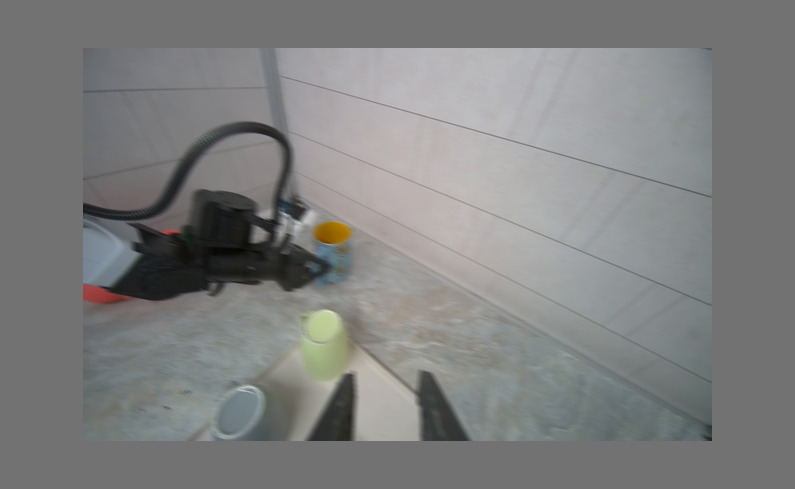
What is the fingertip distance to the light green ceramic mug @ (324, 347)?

about 25.7 centimeters

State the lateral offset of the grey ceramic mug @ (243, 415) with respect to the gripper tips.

left 16.3 centimeters

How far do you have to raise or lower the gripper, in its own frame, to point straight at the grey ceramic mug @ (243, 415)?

down 17.7 centimeters

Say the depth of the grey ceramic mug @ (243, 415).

about 25.4 centimeters

